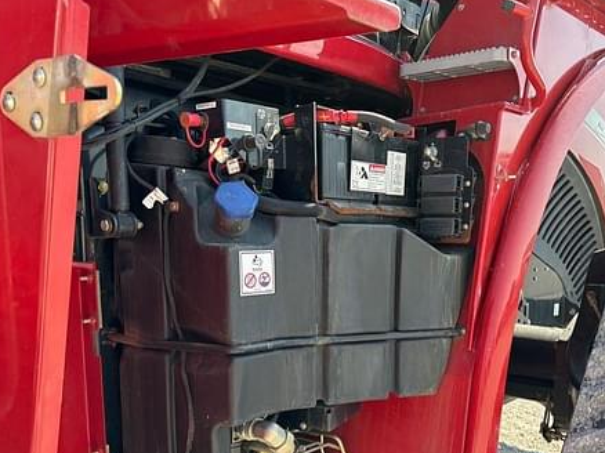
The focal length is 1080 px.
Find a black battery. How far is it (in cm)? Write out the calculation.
Location: (347, 166)
Edge pixels: (274, 151), (417, 182)
Apparent span = sqrt((417 - 274)^2 + (182 - 151)^2) = 146 px
Physical span ≈ 30.0 cm
Distance from the camera = focal length * physical span / apparent span = 1080 * 30.0 / 146 = 221.9 cm
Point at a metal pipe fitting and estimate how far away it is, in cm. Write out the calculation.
Location: (268, 438)
Edge pixels: (241, 427), (294, 449)
Apparent span = sqrt((294 - 241)^2 + (449 - 427)^2) = 57 px
Physical span ≈ 11.8 cm
Distance from the camera = focal length * physical span / apparent span = 1080 * 11.8 / 57 = 223.6 cm
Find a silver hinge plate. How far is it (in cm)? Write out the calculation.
Location: (60, 95)
Edge pixels: (2, 105), (122, 87)
Apparent span = sqrt((122 - 2)^2 + (105 - 87)^2) = 121 px
Physical span ≈ 18.6 cm
Distance from the camera = focal length * physical span / apparent span = 1080 * 18.6 / 121 = 166.0 cm
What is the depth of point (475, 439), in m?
2.356
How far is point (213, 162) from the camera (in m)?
2.080
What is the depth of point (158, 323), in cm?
207.5
